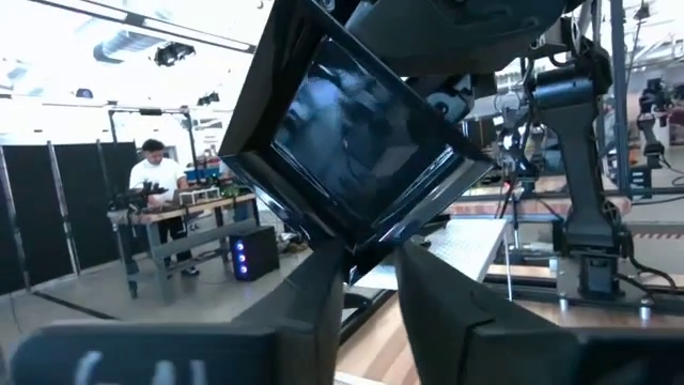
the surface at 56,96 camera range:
3.92 metres
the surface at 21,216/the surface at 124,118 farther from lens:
the surface at 124,118
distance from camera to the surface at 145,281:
3.87 metres
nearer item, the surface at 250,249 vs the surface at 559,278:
the surface at 559,278
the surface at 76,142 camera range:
3.97 metres
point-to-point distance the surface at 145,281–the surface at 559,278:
4.25 metres
